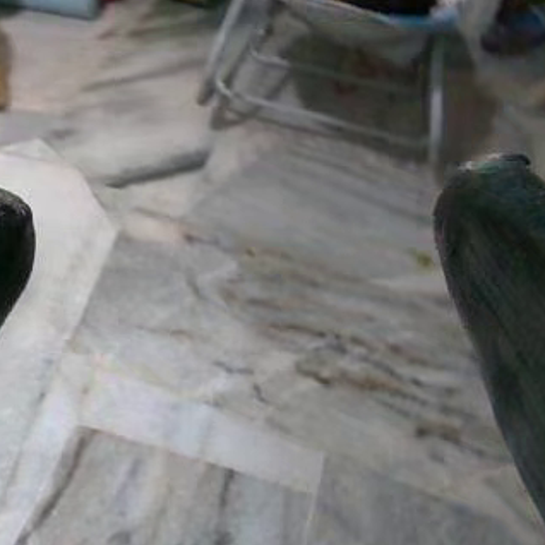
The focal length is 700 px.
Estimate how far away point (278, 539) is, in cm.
80.8
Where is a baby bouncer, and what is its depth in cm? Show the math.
Location: (400, 41)
Endpoints: (226, 17), (443, 73)
Span in the image = √((443 - 226)² + (73 - 17)²) = 224 px
Real span ≈ 38.2 cm
Depth = focal length · real span / span in the image = 700 · 38.2 / 224 = 119.4 cm
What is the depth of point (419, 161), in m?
1.320
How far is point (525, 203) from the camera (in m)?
0.085
